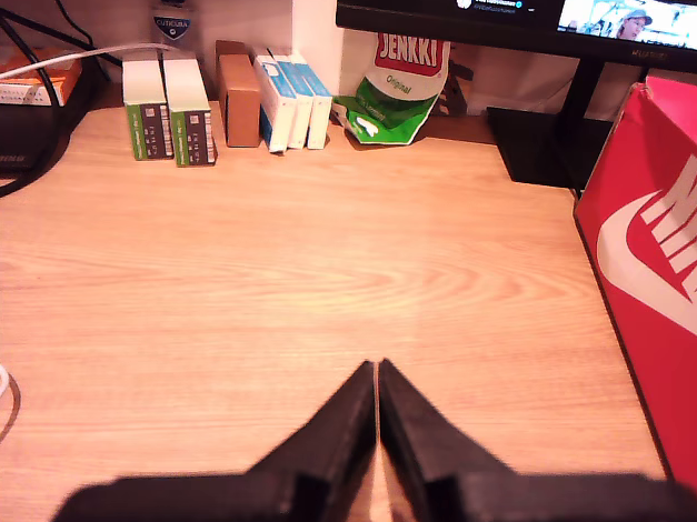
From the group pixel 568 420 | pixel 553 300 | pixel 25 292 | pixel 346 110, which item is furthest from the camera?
pixel 346 110

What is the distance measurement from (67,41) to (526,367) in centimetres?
52.5

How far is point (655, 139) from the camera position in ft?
1.055

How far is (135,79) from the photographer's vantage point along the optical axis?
17.74 inches

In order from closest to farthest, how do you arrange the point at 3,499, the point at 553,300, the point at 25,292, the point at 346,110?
1. the point at 3,499
2. the point at 25,292
3. the point at 553,300
4. the point at 346,110

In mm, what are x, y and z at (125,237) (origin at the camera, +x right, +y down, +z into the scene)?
(-153, -16, 352)

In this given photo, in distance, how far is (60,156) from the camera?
16.99 inches

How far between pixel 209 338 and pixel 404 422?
8.29 inches

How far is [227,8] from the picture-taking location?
534mm

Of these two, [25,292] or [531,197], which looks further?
[531,197]

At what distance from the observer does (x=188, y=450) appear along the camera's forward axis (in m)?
0.229

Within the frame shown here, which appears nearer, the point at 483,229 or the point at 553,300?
the point at 553,300

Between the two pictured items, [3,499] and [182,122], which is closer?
[3,499]

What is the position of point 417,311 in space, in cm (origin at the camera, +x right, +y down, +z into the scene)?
(4.4, 3.2, 31.9)

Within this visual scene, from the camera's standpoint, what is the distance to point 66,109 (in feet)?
1.513

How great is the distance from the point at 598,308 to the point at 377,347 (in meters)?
0.162

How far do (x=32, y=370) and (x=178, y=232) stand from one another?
0.442 feet

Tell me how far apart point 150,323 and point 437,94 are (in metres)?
0.370

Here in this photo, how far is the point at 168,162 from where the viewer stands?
1.456 feet

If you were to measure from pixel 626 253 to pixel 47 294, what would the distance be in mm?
359

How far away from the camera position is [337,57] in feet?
1.876

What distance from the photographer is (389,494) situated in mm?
223

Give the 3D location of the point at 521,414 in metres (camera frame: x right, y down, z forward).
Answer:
(0.091, 0.081, 0.262)
